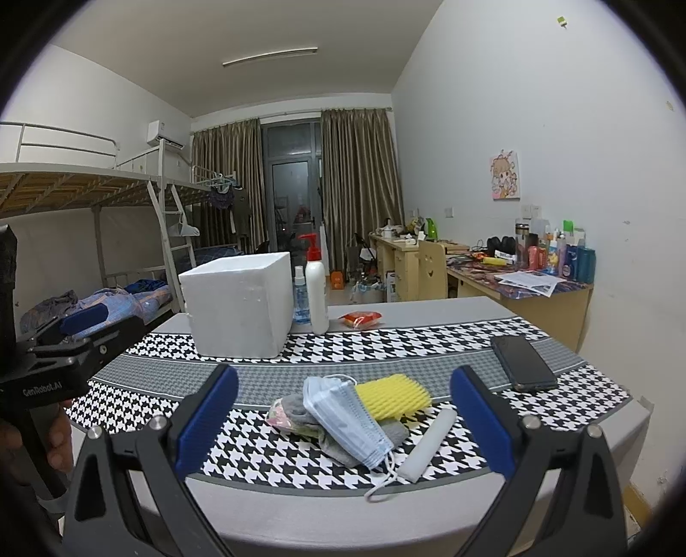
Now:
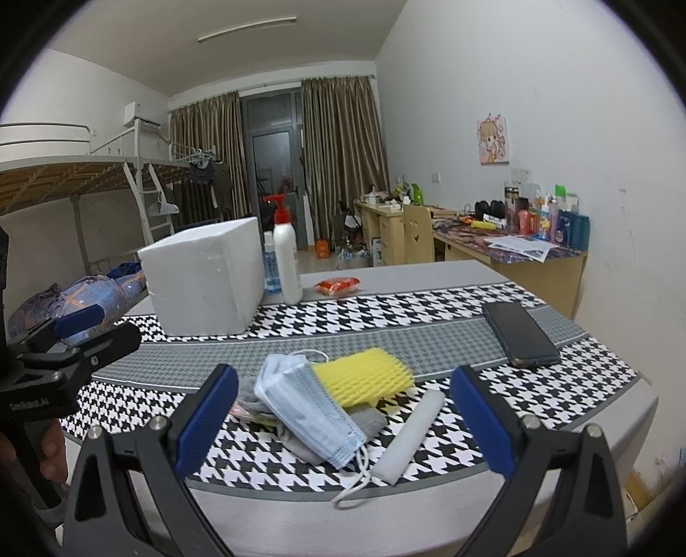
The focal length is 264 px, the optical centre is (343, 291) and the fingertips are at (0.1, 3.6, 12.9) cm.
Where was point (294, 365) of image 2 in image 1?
[337, 384]
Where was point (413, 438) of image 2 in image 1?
[430, 447]
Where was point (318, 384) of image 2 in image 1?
[358, 400]
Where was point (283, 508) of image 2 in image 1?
[321, 503]
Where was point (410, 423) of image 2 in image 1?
[427, 435]
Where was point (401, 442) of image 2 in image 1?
[420, 450]
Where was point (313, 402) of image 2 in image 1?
[353, 414]
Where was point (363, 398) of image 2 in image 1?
[391, 413]
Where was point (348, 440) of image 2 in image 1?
[379, 446]
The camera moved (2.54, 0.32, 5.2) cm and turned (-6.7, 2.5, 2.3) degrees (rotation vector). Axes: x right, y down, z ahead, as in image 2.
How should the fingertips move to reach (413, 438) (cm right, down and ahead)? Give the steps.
Same point in image 1: (430, 447)
Lens distortion: too large to triangulate
Depth ≈ 18.9 cm
Right of the camera ≈ 5.8 cm
Down from the camera ≈ 12.2 cm
Offset = (right, down, depth) − fingertips = (5.8, 12.2, 18.9) − (0.1, 3.6, 12.9) = (5.7, 8.6, 6.0) cm
Is that point where the fingertips would close? no
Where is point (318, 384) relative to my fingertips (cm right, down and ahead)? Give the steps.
Same point in image 1: (358, 400)
Lens distortion: small
Corrected for the turn = (358, 400) rotated by (6.7, -2.5, -2.3) degrees = (350, 365)
Shift in x = 350 − 318 = 32 px
Pixels from centre = 350 − 343 = 7 px
Depth = (focal length × move right − pixels from centre × move ahead) / shift = (264 × 2.54 − 7 × 5.2) / 32 = (670.56 − 36.4) / 32 = 634.16 / 32 = 19.8 cm
Right of the camera ≈ -2.0 cm
Down from the camera ≈ 7.3 cm
Offset = (right, down, depth) − fingertips = (-2.0, 7.3, 19.8) − (0.1, 3.6, 12.9) = (-2.1, 3.7, 6.9) cm
Is that point where the fingertips would close? no
